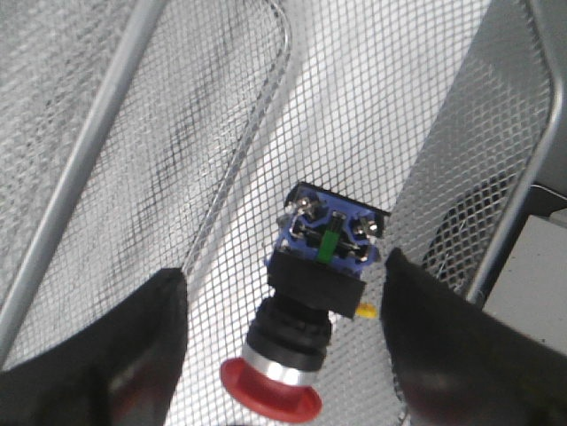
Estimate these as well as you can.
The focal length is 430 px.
So how far is the point at (310, 329) from the spot at pixel (465, 68) (cm)? Leave out the unit. 19.0
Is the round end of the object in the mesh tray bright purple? No, it's red.
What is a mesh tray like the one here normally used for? Holding and organising small items.
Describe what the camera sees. A silvery wire-mesh tray with metal rims and dividers fills most of the view. In one of its compartments lies a small object with blue, black, white and red parts, plus bits of green and yellow. Two dark, blurry gripper fingers reach in from the bottom, one on either side of it.
Please estimate how far the spot at pixel (325, 233) lies from the spot at pixel (133, 304). Answer in cm. Leave out the unit. 7.6
